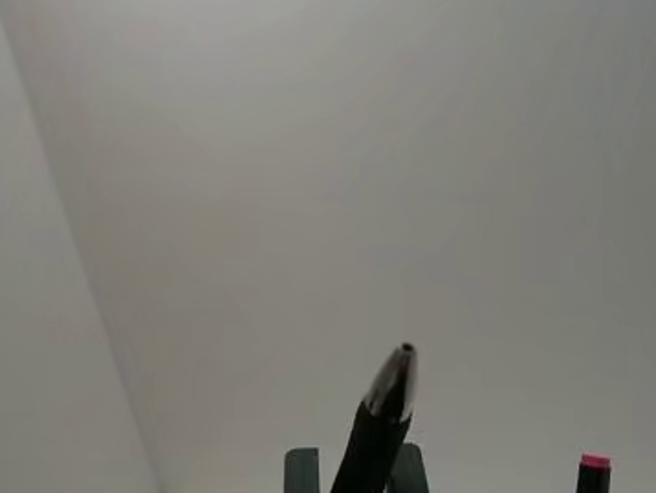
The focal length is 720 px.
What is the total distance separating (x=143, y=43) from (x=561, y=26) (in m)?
0.440

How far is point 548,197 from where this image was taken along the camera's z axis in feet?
1.801

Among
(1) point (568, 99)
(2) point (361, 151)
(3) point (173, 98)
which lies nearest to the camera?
(1) point (568, 99)

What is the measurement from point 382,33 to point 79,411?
1.877ft

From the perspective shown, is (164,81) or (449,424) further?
(164,81)

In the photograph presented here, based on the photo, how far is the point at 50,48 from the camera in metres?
0.861

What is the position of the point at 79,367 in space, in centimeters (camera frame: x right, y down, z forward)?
(-30.0, 14.7, 87.3)

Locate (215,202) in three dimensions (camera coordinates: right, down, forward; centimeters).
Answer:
(-11.8, -4.6, 75.9)

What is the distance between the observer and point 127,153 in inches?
32.42

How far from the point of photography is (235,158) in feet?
2.376

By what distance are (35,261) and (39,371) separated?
0.424ft

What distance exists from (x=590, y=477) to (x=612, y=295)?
22.0 cm

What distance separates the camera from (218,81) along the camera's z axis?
71.1 centimetres

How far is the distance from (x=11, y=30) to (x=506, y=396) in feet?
2.404

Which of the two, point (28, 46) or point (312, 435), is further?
point (28, 46)

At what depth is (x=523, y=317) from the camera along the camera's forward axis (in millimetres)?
588

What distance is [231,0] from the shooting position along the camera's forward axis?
0.677 metres

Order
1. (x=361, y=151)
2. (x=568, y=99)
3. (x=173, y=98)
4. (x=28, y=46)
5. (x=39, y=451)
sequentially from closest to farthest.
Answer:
1. (x=568, y=99)
2. (x=361, y=151)
3. (x=173, y=98)
4. (x=39, y=451)
5. (x=28, y=46)

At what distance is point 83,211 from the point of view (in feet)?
2.991

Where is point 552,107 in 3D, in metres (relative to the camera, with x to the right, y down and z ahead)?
(0.165, -0.102, 0.529)

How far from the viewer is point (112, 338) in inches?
36.55

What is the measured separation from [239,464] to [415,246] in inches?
15.33
